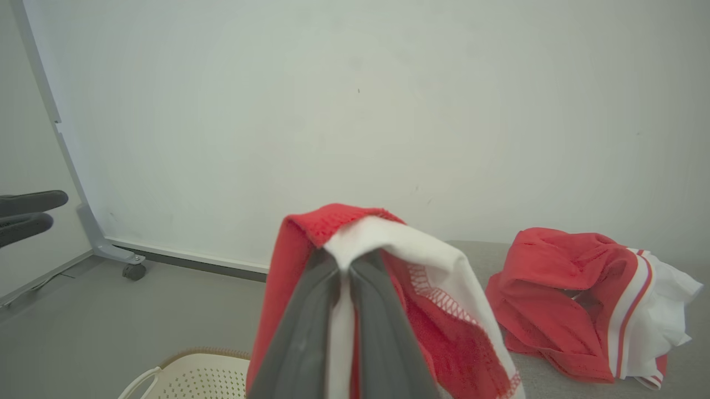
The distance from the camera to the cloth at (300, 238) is 0.10 m.
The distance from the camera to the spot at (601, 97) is 0.48 m.
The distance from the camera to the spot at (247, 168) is 0.72 m.
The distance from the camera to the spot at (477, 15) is 0.48 m.
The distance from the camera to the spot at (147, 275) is 0.90 m.
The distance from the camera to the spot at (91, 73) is 0.71 m.
